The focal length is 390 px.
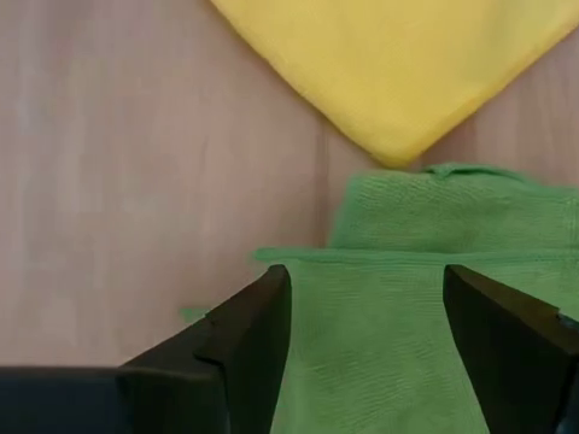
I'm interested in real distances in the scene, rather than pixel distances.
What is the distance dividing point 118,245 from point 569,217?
0.19 m

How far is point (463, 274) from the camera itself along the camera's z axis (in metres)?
0.09

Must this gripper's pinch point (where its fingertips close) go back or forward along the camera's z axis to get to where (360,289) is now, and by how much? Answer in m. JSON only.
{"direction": "forward", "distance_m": 0.044}

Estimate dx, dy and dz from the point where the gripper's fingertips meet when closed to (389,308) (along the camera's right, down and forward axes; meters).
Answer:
(0.018, 0.016, 0.043)

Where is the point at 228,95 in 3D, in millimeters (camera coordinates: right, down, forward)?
(-26, -52, 172)

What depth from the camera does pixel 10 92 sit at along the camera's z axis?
0.17 meters

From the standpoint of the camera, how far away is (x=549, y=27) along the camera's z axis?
6.64 inches

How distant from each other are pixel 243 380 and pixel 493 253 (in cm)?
12.4

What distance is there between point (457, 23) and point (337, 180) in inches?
3.29

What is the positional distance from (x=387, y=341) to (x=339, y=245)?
43mm

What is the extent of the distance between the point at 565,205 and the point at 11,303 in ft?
0.76

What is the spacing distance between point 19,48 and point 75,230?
7.6 centimetres

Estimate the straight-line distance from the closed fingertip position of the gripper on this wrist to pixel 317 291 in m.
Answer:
0.05

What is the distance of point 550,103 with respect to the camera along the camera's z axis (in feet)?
0.59

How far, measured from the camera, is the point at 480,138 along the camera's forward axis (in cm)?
17.7

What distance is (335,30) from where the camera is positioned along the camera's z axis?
15.4cm

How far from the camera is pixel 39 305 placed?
0.17m

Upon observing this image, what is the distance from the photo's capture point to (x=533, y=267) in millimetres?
149

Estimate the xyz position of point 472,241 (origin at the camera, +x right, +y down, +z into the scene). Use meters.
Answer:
(0.077, 0.010, 0.157)

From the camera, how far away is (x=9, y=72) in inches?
6.61

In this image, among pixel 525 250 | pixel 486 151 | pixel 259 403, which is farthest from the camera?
pixel 486 151

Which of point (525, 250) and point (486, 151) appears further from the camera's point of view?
point (486, 151)

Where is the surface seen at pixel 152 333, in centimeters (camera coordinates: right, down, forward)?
(-5.6, 4.8, 16.8)

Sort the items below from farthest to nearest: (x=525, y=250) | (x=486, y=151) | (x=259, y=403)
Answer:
1. (x=486, y=151)
2. (x=525, y=250)
3. (x=259, y=403)

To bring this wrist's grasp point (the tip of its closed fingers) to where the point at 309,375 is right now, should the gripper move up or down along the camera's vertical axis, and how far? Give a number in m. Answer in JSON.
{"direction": "down", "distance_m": 0.042}

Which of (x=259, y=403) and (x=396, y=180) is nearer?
(x=259, y=403)
